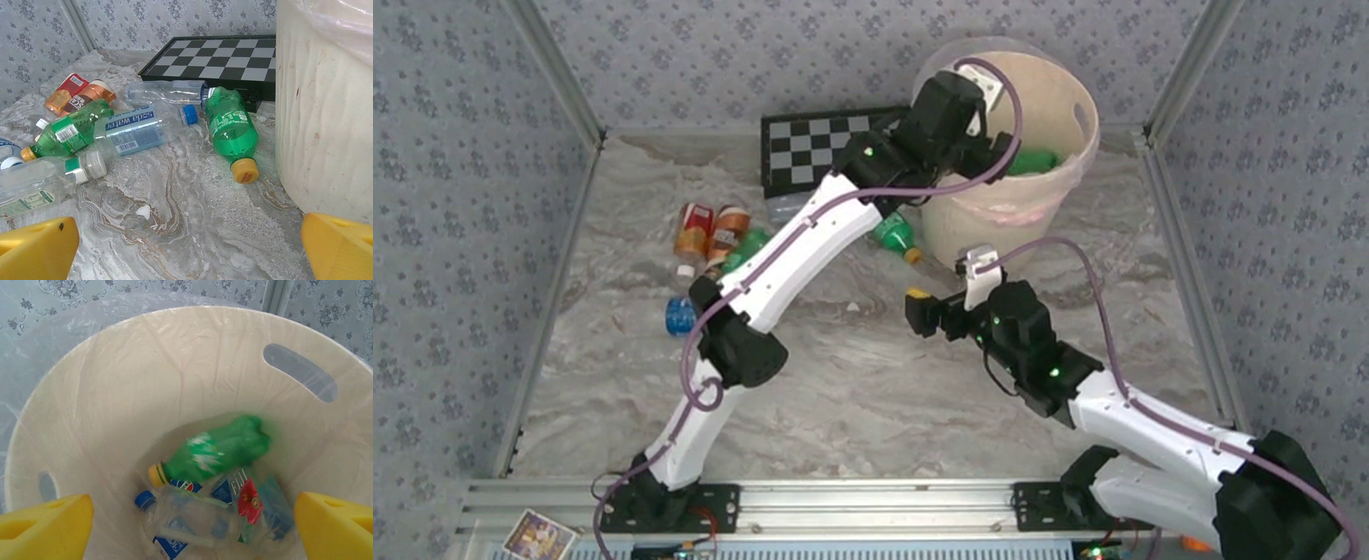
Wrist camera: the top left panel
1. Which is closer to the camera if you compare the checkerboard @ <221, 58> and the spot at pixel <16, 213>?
spot at pixel <16, 213>
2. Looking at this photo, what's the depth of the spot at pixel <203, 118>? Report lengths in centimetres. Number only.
40.4
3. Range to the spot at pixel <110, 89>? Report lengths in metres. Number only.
0.448
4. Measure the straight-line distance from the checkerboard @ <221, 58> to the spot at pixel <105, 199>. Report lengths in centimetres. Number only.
33.9
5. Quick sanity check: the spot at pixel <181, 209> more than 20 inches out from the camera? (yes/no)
no
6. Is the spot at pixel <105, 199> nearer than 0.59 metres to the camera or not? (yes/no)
yes
